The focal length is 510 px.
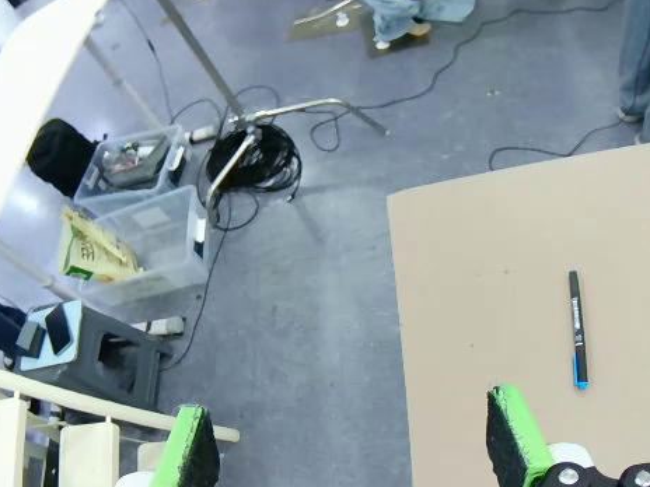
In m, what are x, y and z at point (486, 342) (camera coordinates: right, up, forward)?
(0.173, -0.104, 0.516)

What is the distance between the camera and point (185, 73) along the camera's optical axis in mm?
2701

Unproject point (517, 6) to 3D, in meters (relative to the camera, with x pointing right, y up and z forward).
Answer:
(0.894, 1.120, 2.084)

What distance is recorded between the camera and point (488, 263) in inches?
22.13

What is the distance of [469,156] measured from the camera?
1733mm

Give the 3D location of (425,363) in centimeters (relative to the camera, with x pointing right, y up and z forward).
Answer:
(10.8, -12.8, 52.9)

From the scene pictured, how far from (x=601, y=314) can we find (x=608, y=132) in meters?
1.412

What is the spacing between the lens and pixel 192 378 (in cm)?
164.9

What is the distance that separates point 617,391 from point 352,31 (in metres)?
2.245

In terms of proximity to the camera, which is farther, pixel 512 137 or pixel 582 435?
pixel 512 137

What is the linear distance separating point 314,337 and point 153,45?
2.444 metres

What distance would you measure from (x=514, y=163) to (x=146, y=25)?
9.354 feet

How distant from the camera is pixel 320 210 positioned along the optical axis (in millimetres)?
1833

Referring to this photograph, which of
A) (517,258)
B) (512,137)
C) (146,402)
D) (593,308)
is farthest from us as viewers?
(512,137)

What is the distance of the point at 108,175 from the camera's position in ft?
7.055

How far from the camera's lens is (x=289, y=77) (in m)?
2.312

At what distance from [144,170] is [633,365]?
1992 mm

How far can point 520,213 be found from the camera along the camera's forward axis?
0.581m

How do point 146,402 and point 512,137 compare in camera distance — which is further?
point 512,137

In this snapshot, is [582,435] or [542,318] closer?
[582,435]

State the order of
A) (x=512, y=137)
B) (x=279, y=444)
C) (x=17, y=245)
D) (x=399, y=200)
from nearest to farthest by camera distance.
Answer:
1. (x=399, y=200)
2. (x=279, y=444)
3. (x=512, y=137)
4. (x=17, y=245)

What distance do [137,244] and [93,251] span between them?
9.07 inches

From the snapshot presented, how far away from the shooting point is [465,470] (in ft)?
1.493
